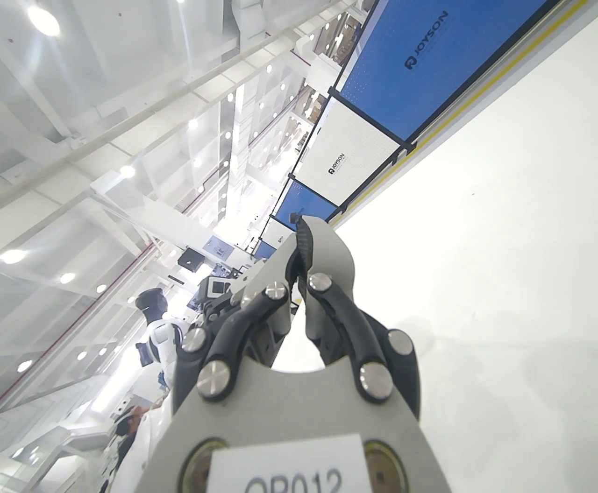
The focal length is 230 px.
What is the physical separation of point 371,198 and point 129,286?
24.446 feet

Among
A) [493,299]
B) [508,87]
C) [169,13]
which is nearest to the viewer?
[493,299]

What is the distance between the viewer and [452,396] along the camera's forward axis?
0.18 m

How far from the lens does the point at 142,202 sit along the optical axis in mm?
4612

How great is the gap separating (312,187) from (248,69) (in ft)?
18.15

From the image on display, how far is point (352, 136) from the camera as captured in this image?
2346 millimetres

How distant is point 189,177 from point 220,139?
5.416 feet

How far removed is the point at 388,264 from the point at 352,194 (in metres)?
2.70

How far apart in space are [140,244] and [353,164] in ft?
22.34

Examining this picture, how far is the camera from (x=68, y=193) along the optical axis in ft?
12.36

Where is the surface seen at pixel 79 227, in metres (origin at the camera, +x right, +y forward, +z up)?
(-5.161, 4.715, 0.188)

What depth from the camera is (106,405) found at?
556.2cm

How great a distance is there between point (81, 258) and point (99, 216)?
1.26 meters

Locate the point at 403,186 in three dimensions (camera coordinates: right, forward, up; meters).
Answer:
(0.238, 0.501, 0.116)

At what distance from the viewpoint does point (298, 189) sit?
10.765ft

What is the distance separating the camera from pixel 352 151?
2.48 m

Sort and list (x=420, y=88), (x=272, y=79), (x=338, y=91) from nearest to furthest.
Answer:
(x=420, y=88)
(x=338, y=91)
(x=272, y=79)

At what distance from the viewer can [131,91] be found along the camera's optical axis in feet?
15.61

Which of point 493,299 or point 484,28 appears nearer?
point 493,299

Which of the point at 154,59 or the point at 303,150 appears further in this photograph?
the point at 154,59

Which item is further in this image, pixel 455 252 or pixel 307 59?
pixel 307 59

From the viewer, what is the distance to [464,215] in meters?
0.29

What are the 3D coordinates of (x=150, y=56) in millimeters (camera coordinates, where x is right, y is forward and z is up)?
(-3517, 4732, 4111)
